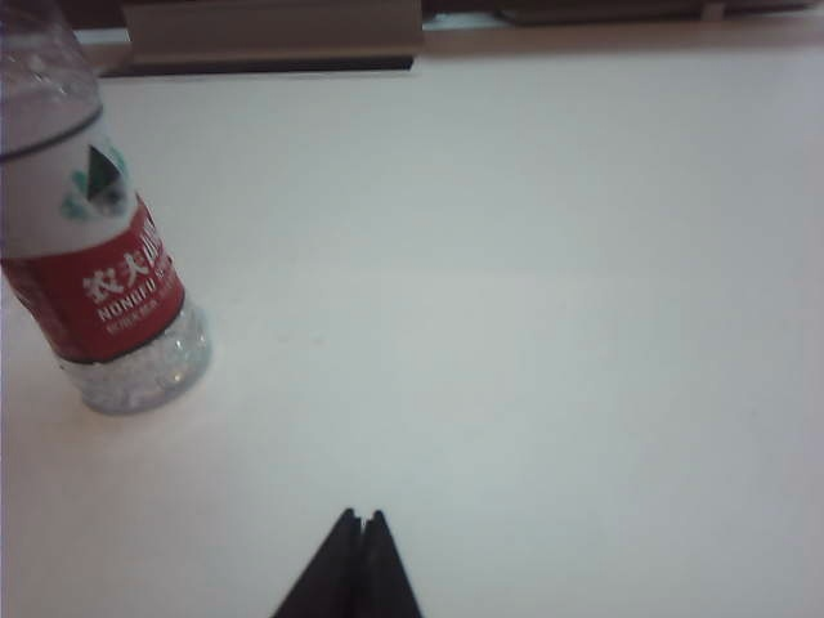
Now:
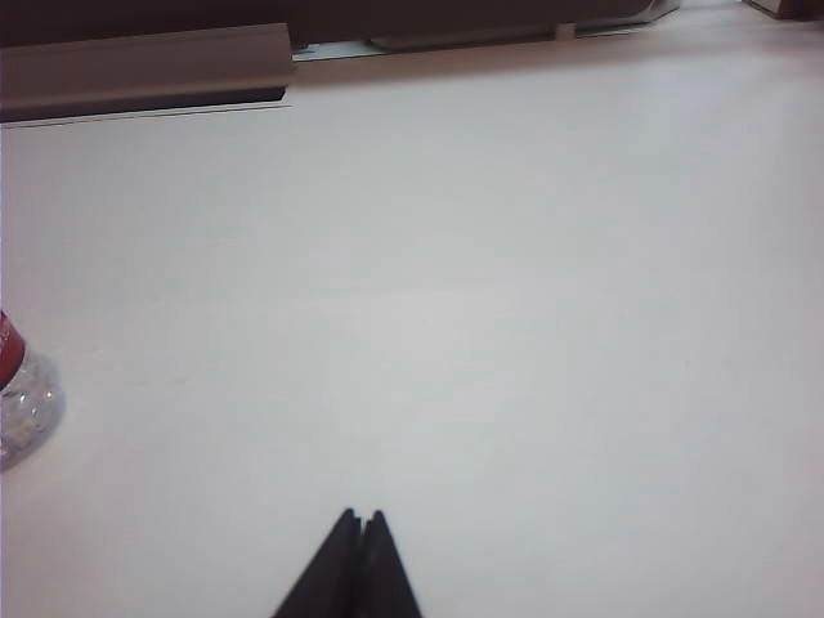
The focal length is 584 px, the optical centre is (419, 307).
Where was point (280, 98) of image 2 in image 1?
[408, 67]
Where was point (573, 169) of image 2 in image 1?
[724, 159]
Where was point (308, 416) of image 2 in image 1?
[444, 390]
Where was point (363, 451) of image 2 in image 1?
[501, 432]
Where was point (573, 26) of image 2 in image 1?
[723, 7]
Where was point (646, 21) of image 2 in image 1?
[804, 4]
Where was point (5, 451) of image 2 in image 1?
[161, 388]
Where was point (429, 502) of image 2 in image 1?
[572, 494]
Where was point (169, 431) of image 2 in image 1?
[309, 388]
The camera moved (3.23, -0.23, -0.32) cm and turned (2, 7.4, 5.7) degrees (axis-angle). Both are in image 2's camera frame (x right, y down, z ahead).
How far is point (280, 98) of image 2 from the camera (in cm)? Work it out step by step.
In image 1: (408, 67)
Lens distortion: small
With the camera's turn undone = (408, 67) rotated by (-2, -7.4, -5.7) degrees = (310, 93)
Shift in x = 310 − 280 = 30 px
Pixels from centre = 310 − 419 = -109 px
Depth = (focal length × move right − pixels from centre × move ahead) ÷ shift = (584 × 3.23 − (-109) × (-0.32)) ÷ 30 = (1886.32 − 34.88) ÷ 30 = 1851.44 ÷ 30 = 61.7 cm
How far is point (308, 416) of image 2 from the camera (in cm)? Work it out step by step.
In image 1: (444, 390)
Lens distortion: small
With the camera's turn undone = (444, 390) rotated by (-2, -7.4, -5.7) degrees = (378, 412)
Shift in x = 378 − 308 = 70 px
Pixels from centre = 378 − 419 = -41 px
Depth = (focal length × move right − pixels from centre × move ahead) ÷ shift = (584 × 3.23 − (-41) × (-0.32)) ÷ 70 = (1886.32 − 13.12) ÷ 70 = 1873.2 ÷ 70 = 26.8 cm
